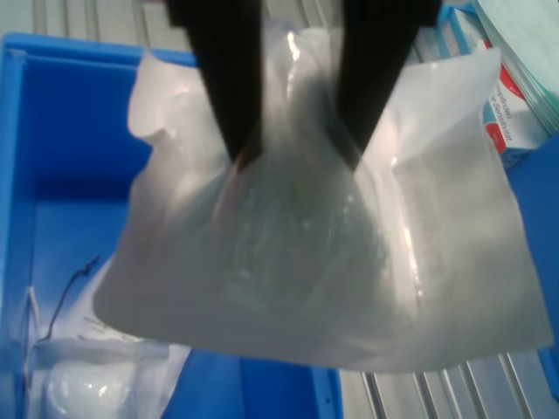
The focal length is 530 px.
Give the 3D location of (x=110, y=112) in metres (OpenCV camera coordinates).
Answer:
(-0.099, -0.054, 0.312)

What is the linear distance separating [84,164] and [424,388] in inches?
11.15

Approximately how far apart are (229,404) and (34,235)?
16.4 centimetres

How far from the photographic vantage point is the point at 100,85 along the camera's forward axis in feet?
0.96

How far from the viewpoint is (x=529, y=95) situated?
1.523 ft

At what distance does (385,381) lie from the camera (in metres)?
0.38

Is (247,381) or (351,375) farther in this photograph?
(351,375)

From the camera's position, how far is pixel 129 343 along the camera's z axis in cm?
29.6

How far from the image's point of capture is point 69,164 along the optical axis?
35.2 cm

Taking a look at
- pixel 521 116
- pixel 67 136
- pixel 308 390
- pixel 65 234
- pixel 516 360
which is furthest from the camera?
pixel 521 116

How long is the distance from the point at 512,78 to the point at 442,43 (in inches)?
3.07

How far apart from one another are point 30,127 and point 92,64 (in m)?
0.06

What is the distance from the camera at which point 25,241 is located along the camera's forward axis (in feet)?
0.98

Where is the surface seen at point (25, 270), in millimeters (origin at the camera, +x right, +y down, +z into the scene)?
(-143, 37, 303)

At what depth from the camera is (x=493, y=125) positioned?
44.8 centimetres

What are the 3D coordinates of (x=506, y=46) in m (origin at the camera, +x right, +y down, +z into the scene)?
(0.203, -0.141, 0.483)

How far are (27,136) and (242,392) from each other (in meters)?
0.20

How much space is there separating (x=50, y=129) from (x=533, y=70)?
1.295 ft

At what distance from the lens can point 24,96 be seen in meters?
0.27

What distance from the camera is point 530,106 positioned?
1.523 feet

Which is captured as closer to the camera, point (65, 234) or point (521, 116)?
point (65, 234)

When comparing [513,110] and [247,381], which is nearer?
[247,381]

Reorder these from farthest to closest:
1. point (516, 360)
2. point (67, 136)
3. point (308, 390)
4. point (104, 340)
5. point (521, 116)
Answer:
1. point (521, 116)
2. point (516, 360)
3. point (67, 136)
4. point (104, 340)
5. point (308, 390)
